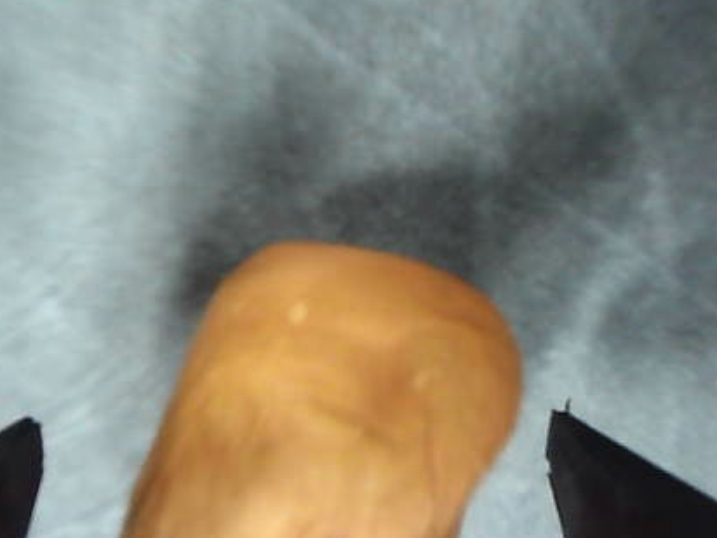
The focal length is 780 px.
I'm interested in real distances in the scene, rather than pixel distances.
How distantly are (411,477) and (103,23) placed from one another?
86 millimetres

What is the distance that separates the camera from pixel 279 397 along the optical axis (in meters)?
0.096

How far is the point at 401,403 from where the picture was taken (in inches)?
3.78

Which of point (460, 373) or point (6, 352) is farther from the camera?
point (6, 352)

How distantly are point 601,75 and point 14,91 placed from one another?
0.315ft

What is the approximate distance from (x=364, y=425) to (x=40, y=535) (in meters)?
0.100

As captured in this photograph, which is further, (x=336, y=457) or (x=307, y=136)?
(x=307, y=136)

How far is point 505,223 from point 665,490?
0.050 metres

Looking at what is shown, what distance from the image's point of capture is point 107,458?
0.153 meters

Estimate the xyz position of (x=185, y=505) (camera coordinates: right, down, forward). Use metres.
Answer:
(-0.022, 0.031, 0.100)

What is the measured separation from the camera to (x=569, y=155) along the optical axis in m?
0.130

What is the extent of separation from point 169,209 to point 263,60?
31 millimetres

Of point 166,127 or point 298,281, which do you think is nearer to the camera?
point 298,281

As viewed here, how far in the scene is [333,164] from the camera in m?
0.131

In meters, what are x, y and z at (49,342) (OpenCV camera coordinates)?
(-0.058, 0.014, 0.145)

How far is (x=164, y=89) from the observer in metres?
0.128

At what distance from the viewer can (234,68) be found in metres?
0.127

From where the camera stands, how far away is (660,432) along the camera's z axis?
0.145 meters

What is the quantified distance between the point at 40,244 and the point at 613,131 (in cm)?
10.0

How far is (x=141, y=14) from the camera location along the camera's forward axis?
125 mm

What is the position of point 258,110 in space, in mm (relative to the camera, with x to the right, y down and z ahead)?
(-17, -26, 129)
